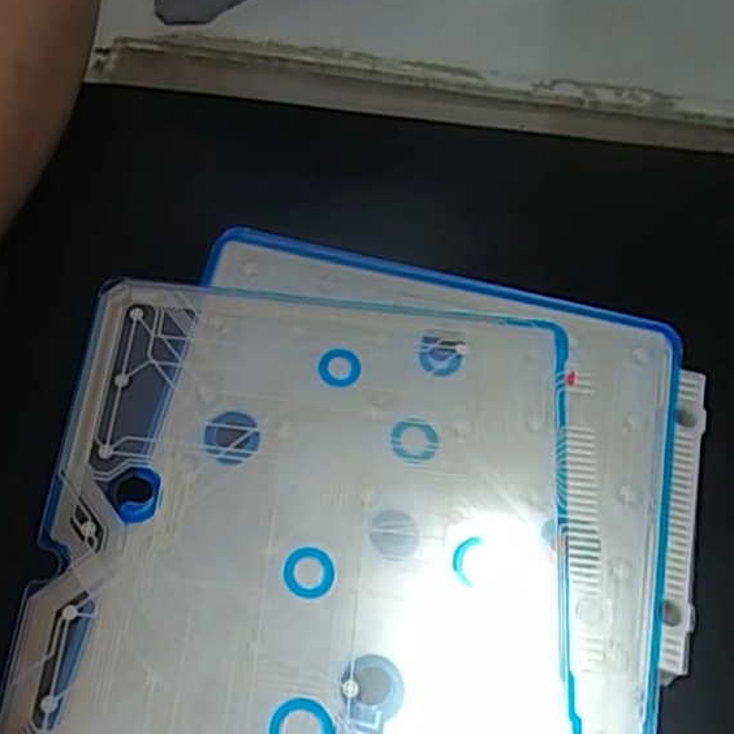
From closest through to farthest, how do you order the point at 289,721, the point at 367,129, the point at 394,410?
the point at 289,721, the point at 394,410, the point at 367,129

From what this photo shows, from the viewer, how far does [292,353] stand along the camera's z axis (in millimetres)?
190

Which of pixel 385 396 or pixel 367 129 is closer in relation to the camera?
pixel 385 396

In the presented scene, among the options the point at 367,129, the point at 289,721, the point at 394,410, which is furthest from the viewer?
the point at 367,129

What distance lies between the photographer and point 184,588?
166 mm

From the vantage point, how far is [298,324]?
0.193 m

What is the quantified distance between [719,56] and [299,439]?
222 mm

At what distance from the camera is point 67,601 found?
0.162 meters

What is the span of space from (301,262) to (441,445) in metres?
0.056

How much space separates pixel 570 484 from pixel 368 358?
0.051m

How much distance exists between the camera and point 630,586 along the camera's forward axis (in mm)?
174

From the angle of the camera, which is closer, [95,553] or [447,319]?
[95,553]

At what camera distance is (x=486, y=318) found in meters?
0.199

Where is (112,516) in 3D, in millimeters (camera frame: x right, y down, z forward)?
(-54, 31, 170)

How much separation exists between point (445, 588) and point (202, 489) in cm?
5.4

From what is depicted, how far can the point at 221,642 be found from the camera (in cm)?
16.2

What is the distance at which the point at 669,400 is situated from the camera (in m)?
0.193

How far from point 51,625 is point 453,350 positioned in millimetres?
104

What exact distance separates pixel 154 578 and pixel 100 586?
11 mm

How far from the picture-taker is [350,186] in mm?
290

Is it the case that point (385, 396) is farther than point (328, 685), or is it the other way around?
point (385, 396)

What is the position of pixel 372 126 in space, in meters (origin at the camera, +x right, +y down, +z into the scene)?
(0.001, -0.080, 0.276)

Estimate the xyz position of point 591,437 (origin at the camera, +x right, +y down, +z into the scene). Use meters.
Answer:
(0.048, 0.015, 0.187)
